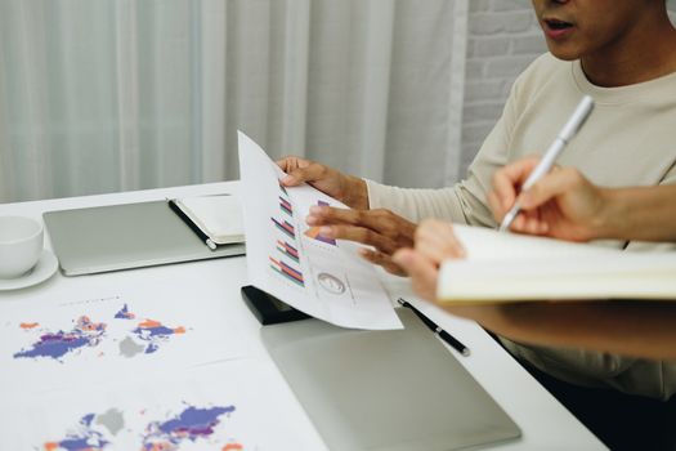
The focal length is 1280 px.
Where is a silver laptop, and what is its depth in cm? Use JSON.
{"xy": [125, 237], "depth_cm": 164.3}
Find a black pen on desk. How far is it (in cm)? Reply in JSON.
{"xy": [437, 329], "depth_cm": 144.9}
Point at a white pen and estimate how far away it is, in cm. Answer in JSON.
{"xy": [553, 153], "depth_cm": 124.3}
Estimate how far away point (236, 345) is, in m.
1.414
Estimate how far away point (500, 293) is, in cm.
106.6
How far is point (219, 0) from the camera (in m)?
2.429
